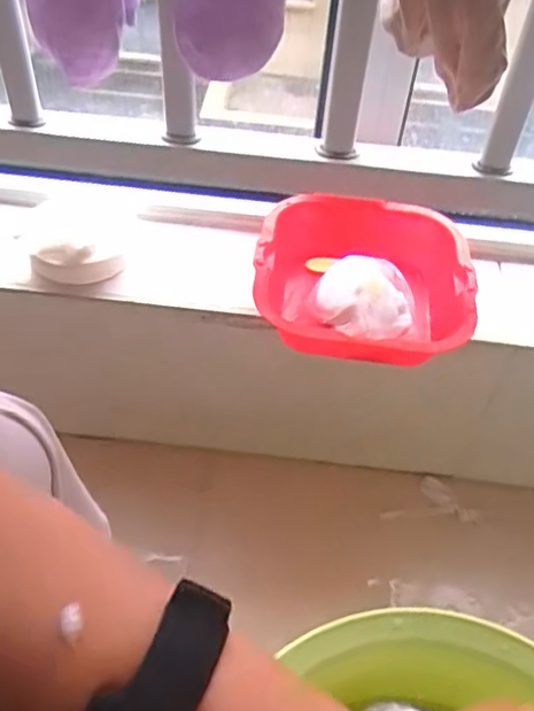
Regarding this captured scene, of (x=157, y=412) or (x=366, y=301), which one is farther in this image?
(x=157, y=412)

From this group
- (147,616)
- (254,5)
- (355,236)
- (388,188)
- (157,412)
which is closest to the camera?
(147,616)

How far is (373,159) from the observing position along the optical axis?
536 millimetres

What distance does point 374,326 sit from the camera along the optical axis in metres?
0.57

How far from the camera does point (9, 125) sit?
53.3 centimetres

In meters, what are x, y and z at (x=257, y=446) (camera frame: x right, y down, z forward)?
(-0.010, 0.101, 0.765)

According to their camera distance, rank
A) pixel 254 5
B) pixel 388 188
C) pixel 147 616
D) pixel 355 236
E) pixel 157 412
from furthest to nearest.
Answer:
pixel 157 412
pixel 355 236
pixel 388 188
pixel 254 5
pixel 147 616

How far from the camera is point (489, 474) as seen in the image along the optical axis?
75.5 cm

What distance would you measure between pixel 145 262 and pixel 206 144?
230 mm

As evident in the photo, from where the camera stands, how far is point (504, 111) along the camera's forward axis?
49.0cm

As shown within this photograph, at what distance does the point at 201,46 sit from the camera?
17.99 inches

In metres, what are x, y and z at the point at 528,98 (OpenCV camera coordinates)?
(0.190, -0.187, 0.486)

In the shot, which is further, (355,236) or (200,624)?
(355,236)

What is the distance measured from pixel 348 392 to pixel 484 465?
0.617ft

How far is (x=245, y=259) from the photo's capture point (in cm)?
70.4

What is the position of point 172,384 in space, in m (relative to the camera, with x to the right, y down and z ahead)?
(-0.097, 0.029, 0.707)

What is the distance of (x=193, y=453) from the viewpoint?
77.7cm

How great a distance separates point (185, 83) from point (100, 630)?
15.52 inches

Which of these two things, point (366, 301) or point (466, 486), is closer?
point (366, 301)

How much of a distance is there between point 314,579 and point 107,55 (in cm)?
55.6

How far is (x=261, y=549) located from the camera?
0.76 meters

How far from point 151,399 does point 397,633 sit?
33.9 cm

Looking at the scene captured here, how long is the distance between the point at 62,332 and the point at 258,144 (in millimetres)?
279
